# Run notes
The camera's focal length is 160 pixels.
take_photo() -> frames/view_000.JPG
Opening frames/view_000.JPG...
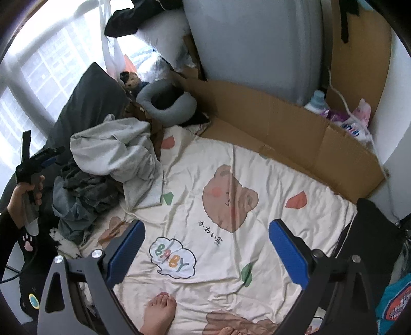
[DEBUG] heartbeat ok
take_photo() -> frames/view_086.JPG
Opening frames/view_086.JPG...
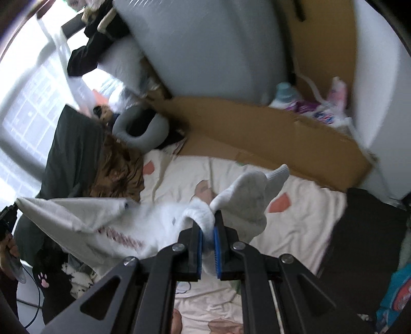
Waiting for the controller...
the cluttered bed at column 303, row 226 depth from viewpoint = 375 mm.
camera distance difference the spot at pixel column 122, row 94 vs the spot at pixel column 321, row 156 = 267 mm.
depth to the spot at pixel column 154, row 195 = 633 mm.
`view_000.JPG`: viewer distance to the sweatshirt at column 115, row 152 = 518 mm.
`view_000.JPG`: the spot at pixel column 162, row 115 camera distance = 635 mm.
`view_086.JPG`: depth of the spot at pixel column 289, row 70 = 470 mm.
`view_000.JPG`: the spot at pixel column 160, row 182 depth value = 601 mm.
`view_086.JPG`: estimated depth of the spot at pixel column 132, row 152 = 630 mm.
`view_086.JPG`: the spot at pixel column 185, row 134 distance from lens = 776 mm.
